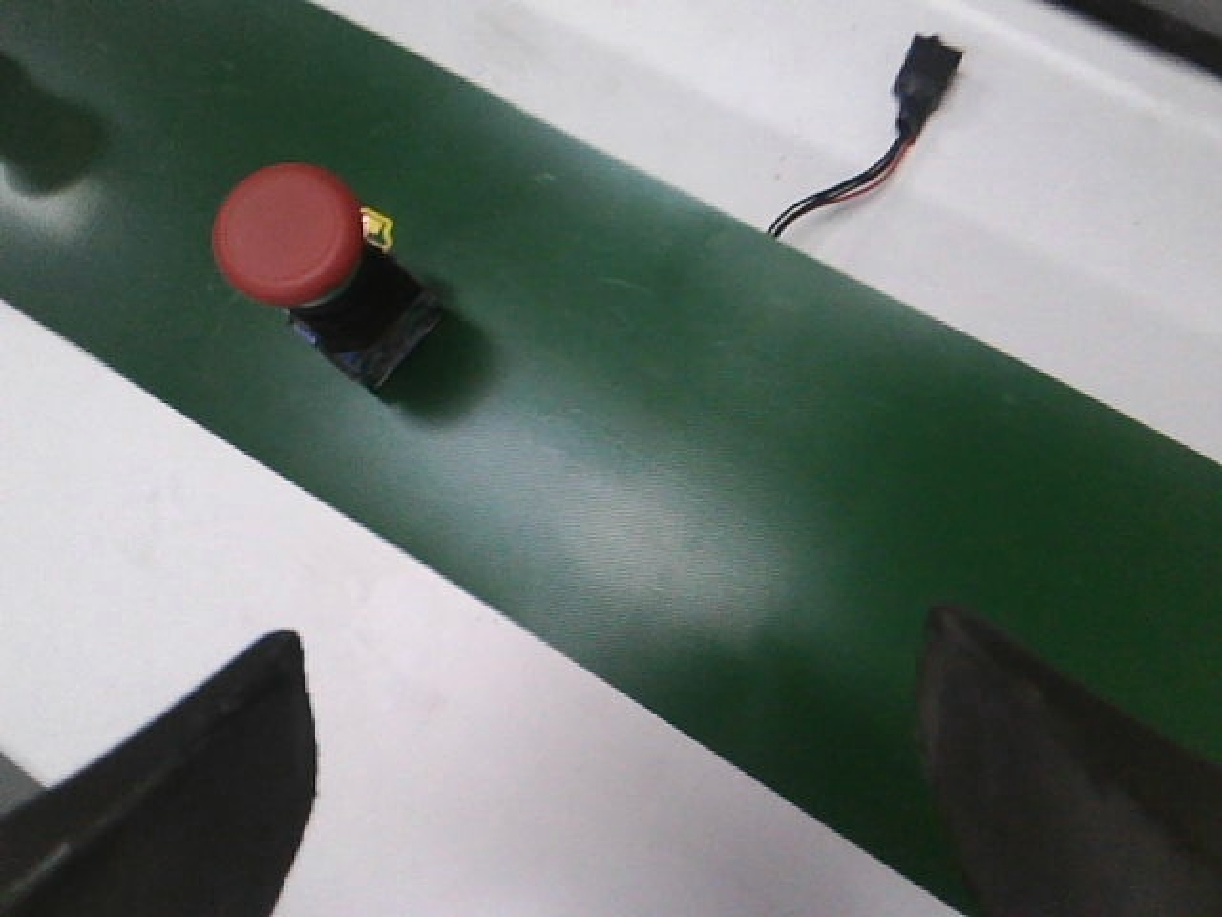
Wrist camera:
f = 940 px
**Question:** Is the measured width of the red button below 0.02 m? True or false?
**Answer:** False

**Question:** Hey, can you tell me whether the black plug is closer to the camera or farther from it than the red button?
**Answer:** Farther

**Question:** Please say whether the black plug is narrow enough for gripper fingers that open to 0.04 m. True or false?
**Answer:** True

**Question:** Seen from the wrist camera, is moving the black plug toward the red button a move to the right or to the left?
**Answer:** Left

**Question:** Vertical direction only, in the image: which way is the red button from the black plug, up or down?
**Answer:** Down

